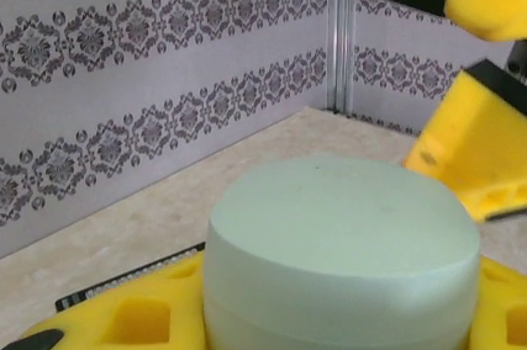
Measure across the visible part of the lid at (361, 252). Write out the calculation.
Actual span ≈ 3.4 cm
Edges: (209, 235), (477, 265)
Apparent span = √((477 − 209)² + (265 − 235)²) = 270 px
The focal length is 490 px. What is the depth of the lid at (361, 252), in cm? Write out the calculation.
Distance = focal length × actual span ÷ apparent span = 490 × 3.4 ÷ 270 = 6.2 cm
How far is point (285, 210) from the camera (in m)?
0.068
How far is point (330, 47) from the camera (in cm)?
89.8
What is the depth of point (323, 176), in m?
0.081
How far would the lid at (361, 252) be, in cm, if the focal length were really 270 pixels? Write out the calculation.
Distance = focal length × actual span ÷ apparent span = 270 × 3.4 ÷ 270 = 3.4 cm
